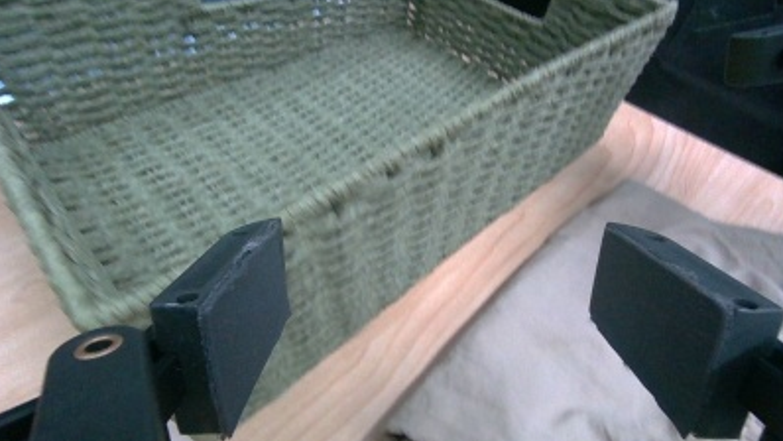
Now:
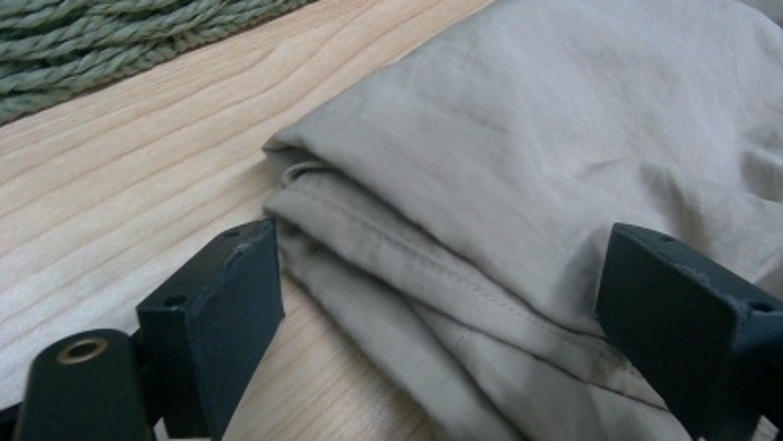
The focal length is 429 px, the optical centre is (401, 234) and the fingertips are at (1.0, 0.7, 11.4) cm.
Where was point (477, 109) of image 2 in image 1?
[488, 397]
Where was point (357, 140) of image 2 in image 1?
[431, 429]
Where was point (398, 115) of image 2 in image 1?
[450, 403]
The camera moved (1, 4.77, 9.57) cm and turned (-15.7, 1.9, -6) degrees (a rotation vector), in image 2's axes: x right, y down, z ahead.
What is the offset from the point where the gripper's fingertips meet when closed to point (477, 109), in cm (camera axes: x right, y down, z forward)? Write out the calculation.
Same point in image 1: (488, 397)
Lens distortion: small
Corrected for the turn = (488, 397) rotated by (15.7, -1.9, 6) degrees = (458, 279)
Disparity in y = 279 - 109 = 170 px
Pixels from centre = 279 - 234 = 45 px
Depth = (focal length * move down - pixels from centre * move ahead) / disparity = (429 * 4.77 - 45 * 9.57) / 170 = (2046.33 - 430.65) / 170 = 1615.68 / 170 = 9.5 cm
Right of the camera = (x - centre x) * depth / focal length = (477 - 401) * 9.5 / 429 = 1.7 cm
Down from the camera = (y - centre y) * depth / focal length = (109 - 234) * 9.5 / 429 = -2.8 cm
Offset = (right, down, depth) - fingertips = (1.7, -2.8, 9.5) - (1.0, 0.7, 11.4) = (0.7, -3.5, -1.9) cm
If I closed now, would that point be between the fingertips? no
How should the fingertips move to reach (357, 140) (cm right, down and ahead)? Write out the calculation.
Same point in image 1: (431, 429)
Lens distortion: small
Corrected for the turn = (431, 429) rotated by (15.7, -1.9, 6) degrees = (402, 301)
Disparity in y = 301 - 140 = 161 px
Pixels from centre = 301 - 234 = 67 px
Depth = (focal length * move down - pixels from centre * move ahead) / disparity = (429 * 4.77 - 67 * 9.57) / 161 = (2046.33 - 641.19) / 161 = 1405.14 / 161 = 8.7 cm
Right of the camera = (x - centre x) * depth / focal length = (357 - 401) * 8.7 / 429 = -0.9 cm
Down from the camera = (y - centre y) * depth / focal length = (140 - 234) * 8.7 / 429 = -1.9 cm
Offset = (right, down, depth) - fingertips = (-0.9, -1.9, 8.7) - (1.0, 0.7, 11.4) = (-1.9, -2.6, -2.7) cm
If I closed now, would that point be between the fingertips? no
